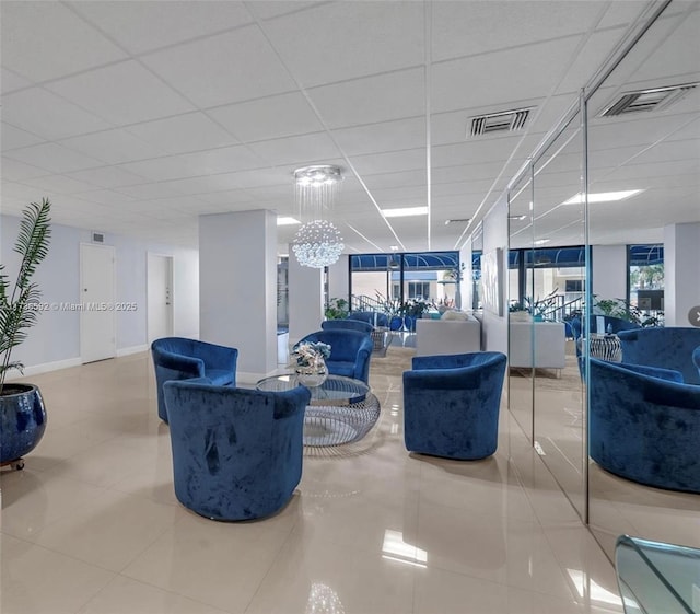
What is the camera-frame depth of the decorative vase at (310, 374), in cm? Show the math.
Edges: (295, 372), (328, 372)
True size parallel to the image plane ~ 31.9 cm
Size in pixels = 328 - 295 = 33 px
Focal length ~ 350 px
Distance = focal length * true size / size in pixels = 350 * 31.9 / 33 = 338.3 cm
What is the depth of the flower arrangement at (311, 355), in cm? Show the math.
Edges: (292, 353), (330, 353)
True size parallel to the image plane ~ 37.9 cm
Size in pixels = 330 - 292 = 38 px
Distance = focal length * true size / size in pixels = 350 * 37.9 / 38 = 349.1 cm
